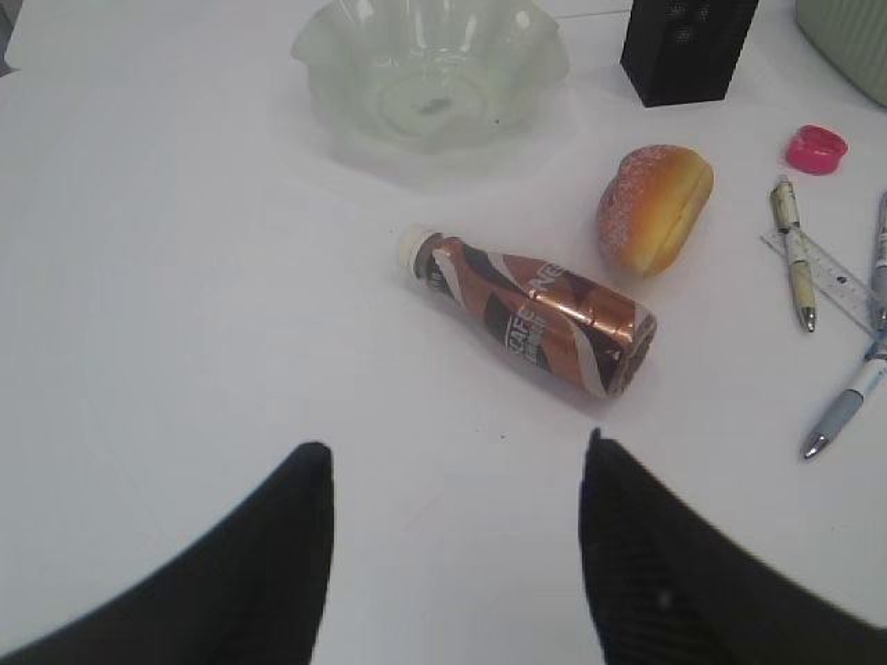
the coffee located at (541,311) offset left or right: 0.05 m to the right
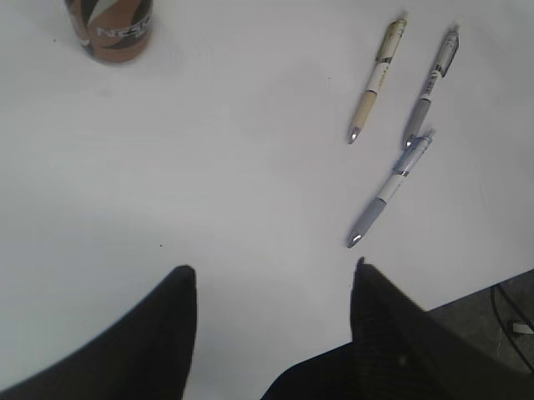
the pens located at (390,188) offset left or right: 0.12 m to the right
